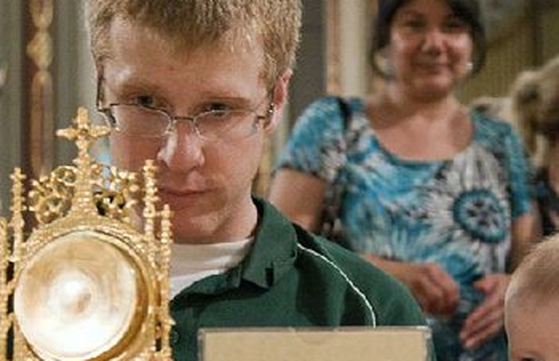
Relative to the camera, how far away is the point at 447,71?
11.6 ft

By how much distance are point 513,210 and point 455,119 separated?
9.8 inches

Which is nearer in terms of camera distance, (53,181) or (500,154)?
(53,181)

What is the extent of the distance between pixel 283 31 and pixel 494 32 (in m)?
17.0

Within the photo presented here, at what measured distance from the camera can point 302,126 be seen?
3.42 m

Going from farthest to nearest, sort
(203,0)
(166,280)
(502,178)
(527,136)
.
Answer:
(527,136) > (502,178) > (203,0) > (166,280)

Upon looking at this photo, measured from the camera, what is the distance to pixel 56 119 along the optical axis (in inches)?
358

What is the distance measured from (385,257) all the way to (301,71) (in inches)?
567

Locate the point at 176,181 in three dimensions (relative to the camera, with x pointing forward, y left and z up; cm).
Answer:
(172, 11, 0)

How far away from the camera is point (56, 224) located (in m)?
1.24

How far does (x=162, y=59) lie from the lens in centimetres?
170

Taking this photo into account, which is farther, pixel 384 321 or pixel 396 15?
pixel 396 15

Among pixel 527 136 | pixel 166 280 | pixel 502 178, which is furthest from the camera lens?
pixel 527 136

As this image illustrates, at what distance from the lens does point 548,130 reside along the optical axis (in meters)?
4.85

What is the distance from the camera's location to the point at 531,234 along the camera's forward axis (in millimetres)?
3590

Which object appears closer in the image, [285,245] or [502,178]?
[285,245]

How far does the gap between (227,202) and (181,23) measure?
222 millimetres

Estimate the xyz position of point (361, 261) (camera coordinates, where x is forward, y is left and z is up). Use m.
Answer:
(1.93, -0.10, -0.10)

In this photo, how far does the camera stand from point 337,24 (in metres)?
12.0

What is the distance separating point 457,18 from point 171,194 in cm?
193

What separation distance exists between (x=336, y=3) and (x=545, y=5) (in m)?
7.04

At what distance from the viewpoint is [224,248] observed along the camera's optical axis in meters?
1.82

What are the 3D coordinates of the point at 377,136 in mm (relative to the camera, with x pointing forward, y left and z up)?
(3486, -219, 98)
